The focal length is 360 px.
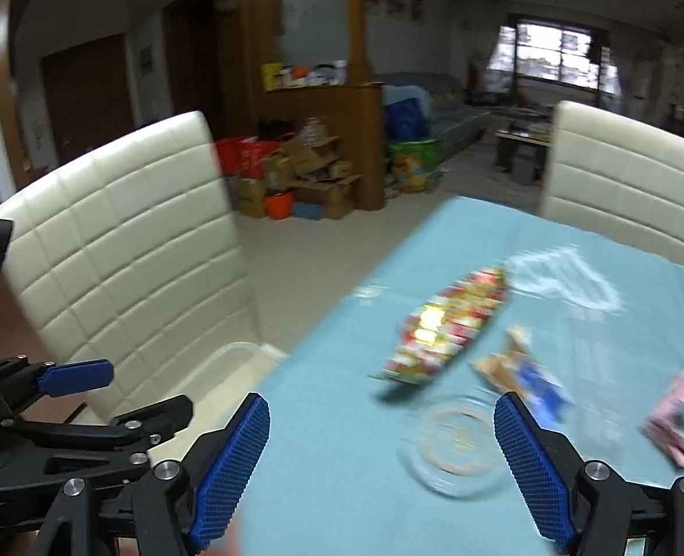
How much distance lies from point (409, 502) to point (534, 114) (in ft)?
17.03

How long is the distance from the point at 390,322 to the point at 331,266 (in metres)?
1.53

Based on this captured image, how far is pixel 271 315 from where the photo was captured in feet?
5.20

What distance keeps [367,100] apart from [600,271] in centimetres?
196.6

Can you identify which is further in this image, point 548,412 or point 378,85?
point 378,85

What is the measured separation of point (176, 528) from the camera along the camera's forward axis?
0.177 ft

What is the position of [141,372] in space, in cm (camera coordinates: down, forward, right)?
(15.2, 52.8, -35.1)

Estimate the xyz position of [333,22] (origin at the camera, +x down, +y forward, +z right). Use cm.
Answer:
(-182.9, 206.7, -11.9)

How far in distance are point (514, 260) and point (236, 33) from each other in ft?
8.69

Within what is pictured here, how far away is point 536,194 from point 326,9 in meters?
2.20

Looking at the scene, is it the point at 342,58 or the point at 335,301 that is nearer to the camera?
the point at 335,301

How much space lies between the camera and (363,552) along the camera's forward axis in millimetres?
167

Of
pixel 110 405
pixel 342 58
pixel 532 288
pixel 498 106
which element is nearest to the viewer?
pixel 532 288

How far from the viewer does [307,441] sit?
0.786 feet

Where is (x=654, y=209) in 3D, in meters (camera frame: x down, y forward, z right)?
(-0.144, 0.452, 0.559)

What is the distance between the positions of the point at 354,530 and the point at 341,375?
0.434 feet

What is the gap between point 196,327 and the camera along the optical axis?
2.003ft

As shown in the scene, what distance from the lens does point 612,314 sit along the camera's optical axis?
12.25 inches

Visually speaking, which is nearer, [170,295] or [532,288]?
[532,288]

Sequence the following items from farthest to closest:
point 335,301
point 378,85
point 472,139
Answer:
point 472,139
point 378,85
point 335,301

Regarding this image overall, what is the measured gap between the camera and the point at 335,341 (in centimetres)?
32.4

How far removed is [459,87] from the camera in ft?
16.04

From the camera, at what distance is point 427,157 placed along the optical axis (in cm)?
250.0
